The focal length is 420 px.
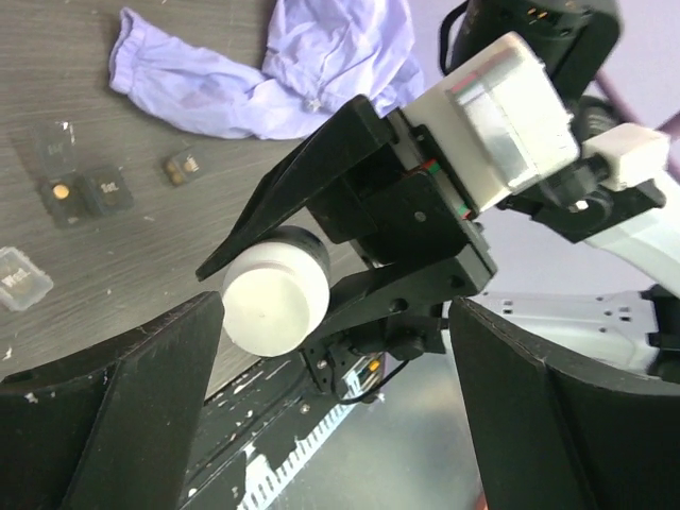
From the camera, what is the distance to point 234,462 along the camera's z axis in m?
0.396

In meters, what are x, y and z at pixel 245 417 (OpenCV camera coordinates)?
(-0.095, 0.162, 0.419)

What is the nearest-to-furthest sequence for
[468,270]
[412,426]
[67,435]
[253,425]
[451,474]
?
[67,435] < [468,270] < [253,425] < [412,426] < [451,474]

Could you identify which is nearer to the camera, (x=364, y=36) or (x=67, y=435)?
(x=67, y=435)

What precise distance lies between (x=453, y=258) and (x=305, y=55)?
44.7 cm

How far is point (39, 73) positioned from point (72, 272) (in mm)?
165

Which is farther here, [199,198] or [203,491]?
[199,198]

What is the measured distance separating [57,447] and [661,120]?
0.705m

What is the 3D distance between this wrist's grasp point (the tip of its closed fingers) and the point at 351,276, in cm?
10.2

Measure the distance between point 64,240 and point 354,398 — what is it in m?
0.342

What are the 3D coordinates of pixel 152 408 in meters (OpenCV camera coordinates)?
(-0.043, 0.035, 0.095)

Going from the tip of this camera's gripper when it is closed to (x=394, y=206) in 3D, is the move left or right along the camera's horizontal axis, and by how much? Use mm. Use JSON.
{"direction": "right", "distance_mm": 29}

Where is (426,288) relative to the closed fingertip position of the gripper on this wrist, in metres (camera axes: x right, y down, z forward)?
(0.043, -0.002, 0.046)

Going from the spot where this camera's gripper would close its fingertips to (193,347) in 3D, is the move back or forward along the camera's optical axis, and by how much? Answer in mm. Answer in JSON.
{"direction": "back", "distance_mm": 28}

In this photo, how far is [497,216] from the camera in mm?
720

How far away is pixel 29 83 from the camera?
0.329m

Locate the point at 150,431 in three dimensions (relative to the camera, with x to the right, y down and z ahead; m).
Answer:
(-0.043, 0.040, 0.094)

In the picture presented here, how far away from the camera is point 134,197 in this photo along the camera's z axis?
0.376 meters

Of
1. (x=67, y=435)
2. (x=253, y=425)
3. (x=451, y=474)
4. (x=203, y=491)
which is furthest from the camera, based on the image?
(x=451, y=474)

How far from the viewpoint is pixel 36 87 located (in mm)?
332

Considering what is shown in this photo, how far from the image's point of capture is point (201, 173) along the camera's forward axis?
0.411 m

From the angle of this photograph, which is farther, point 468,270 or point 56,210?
point 56,210

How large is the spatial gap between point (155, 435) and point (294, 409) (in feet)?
1.278

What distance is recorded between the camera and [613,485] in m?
0.066

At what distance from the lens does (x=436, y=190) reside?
179mm

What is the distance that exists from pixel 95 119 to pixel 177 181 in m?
0.085

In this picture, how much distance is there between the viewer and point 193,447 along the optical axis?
1.222 ft
